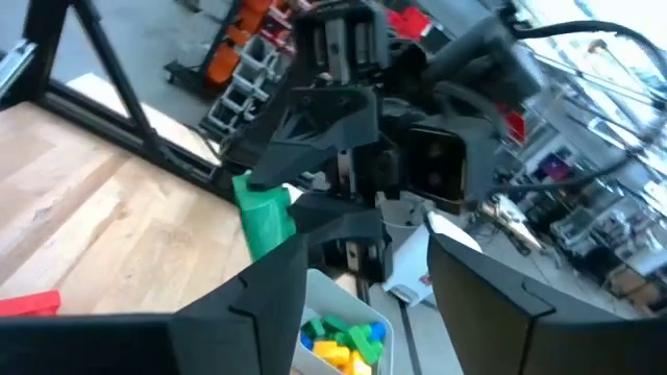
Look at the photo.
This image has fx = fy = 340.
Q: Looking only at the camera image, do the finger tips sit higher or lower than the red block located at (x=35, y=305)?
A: higher
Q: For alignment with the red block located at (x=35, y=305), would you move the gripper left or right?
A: left
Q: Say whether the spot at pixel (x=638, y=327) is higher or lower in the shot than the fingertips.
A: lower
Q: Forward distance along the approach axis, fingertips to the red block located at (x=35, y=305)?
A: 19.2 cm
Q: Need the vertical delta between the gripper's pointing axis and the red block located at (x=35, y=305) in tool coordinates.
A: down 18.5 cm
